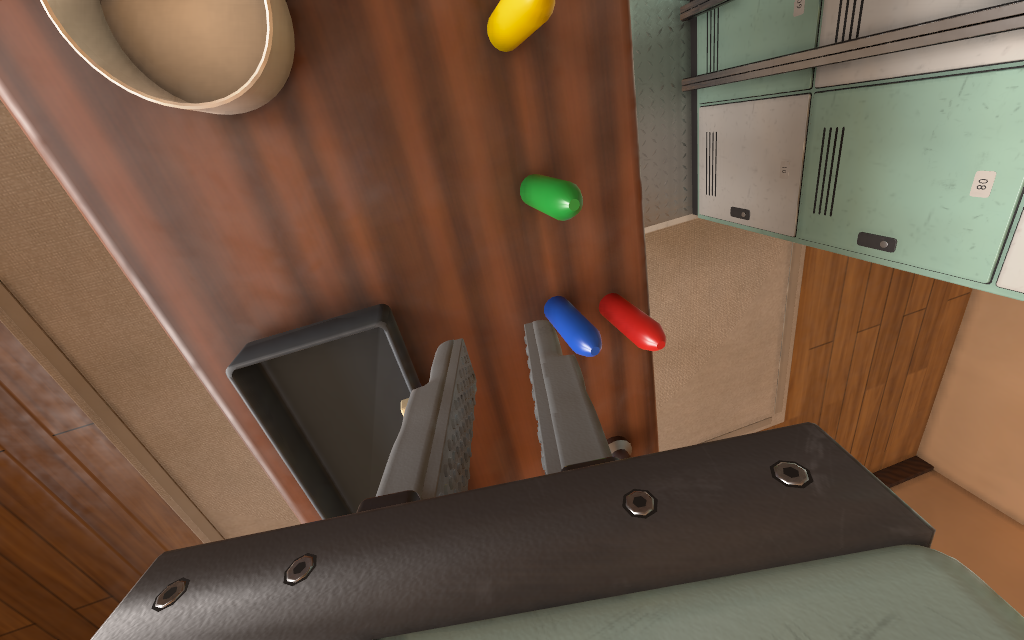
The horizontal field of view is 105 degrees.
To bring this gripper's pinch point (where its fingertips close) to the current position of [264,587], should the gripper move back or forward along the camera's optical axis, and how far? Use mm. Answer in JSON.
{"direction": "back", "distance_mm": 95}

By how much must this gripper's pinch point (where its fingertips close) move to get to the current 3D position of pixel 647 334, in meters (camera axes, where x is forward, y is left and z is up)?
(0.190, -0.122, 0.000)

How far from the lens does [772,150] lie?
78.6cm

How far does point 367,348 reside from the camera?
370 mm

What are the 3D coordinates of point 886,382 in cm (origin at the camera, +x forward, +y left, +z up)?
(189.1, -179.6, -30.0)

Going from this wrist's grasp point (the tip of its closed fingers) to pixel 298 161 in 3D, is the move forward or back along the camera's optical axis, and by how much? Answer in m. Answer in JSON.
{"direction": "forward", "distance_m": 0.150}

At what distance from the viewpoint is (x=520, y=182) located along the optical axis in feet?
1.140

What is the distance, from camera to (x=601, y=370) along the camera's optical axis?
453 millimetres

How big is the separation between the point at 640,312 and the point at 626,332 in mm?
23

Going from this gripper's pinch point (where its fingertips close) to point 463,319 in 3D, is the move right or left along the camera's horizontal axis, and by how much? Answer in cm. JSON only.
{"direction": "left", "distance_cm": 4.3}

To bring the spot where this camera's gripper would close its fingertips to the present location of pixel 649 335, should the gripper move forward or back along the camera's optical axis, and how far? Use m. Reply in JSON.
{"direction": "forward", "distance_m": 0.188}

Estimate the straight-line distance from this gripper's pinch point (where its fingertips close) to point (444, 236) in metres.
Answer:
0.224

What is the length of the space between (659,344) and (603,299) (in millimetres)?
92

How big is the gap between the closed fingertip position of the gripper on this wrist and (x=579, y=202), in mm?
159

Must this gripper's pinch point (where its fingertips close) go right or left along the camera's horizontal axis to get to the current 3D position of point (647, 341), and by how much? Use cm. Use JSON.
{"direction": "right", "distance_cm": 12.2}

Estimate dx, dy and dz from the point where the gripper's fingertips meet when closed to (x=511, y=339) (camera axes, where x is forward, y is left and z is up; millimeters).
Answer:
(257, -4, -8)

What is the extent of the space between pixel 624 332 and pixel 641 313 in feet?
0.077

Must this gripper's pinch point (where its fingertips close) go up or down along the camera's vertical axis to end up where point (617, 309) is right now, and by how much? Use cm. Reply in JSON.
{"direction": "up", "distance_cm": 2.3}

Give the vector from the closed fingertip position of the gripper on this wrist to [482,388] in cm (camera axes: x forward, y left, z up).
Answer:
(27.2, 2.7, -6.1)

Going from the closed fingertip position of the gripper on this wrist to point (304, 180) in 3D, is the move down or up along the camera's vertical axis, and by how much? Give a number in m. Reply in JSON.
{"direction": "up", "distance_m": 0.122}
